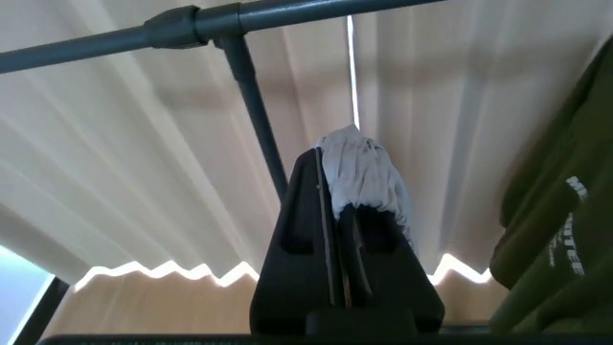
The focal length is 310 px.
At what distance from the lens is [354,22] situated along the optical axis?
1.548ft

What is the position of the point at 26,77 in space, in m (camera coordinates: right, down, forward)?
(-0.535, -0.182, 0.595)

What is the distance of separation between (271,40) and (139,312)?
128.1cm

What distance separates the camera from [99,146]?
2.356ft

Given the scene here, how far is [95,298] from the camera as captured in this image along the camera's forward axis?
1.36 meters

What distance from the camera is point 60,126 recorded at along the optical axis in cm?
67.6

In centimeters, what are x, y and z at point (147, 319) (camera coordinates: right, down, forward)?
(-63.5, 60.3, 125.6)

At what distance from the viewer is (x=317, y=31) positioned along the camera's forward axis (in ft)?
1.62

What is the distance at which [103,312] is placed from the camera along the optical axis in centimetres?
131.1

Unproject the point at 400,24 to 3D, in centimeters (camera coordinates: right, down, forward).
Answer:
(14.5, -22.0, 46.3)

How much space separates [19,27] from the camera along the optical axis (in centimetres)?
51.9

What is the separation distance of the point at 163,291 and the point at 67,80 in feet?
3.29

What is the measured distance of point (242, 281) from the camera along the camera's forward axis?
1.27 meters

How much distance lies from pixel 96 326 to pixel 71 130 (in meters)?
1.01

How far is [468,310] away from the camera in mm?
1022
